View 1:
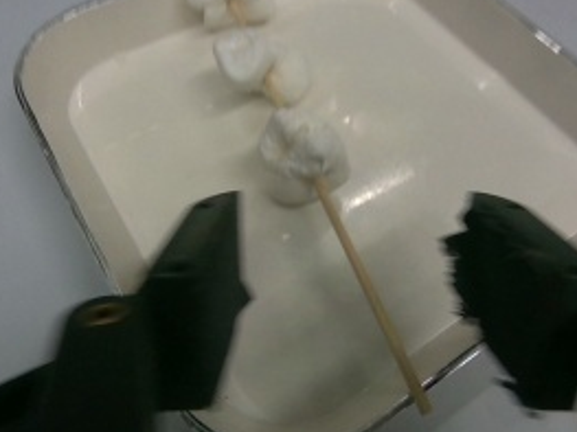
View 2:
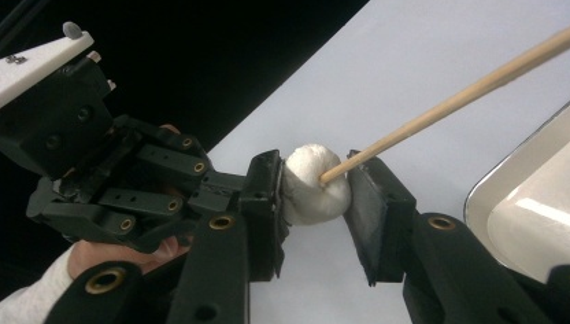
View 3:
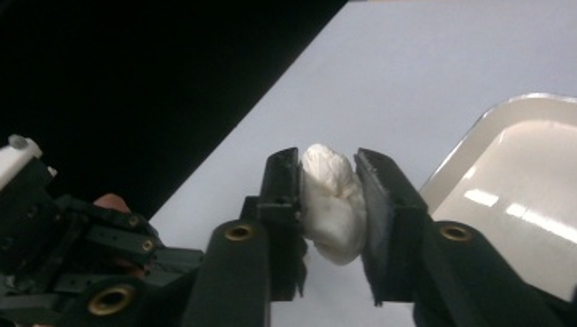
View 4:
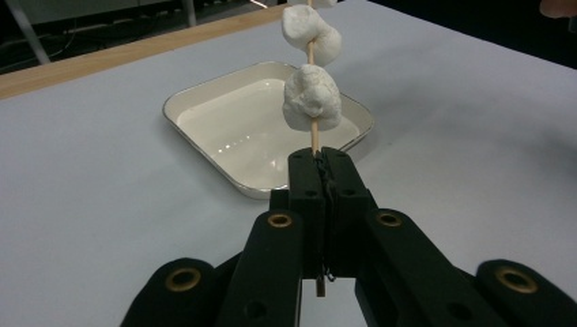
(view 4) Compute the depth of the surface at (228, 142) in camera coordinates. 25.9 cm.
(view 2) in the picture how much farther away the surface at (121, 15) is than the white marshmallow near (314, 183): 60.2 cm.
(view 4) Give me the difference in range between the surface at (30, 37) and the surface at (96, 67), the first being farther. 90.5 cm.
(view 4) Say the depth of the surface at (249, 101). 30.5 cm.
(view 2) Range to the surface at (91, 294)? 5.1 cm.
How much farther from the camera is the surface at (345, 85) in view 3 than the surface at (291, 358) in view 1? 26.6 cm.
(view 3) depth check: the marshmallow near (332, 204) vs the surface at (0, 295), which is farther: The surface at (0, 295).
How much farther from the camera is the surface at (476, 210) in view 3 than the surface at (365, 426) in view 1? 12.1 cm.
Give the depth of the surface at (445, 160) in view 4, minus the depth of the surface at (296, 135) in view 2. -7.3 cm.
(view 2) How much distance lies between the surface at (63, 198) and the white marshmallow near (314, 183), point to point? 11.6 cm.
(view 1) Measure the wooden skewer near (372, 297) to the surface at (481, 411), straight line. 3.8 cm.
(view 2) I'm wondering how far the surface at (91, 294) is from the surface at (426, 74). 29.2 cm.
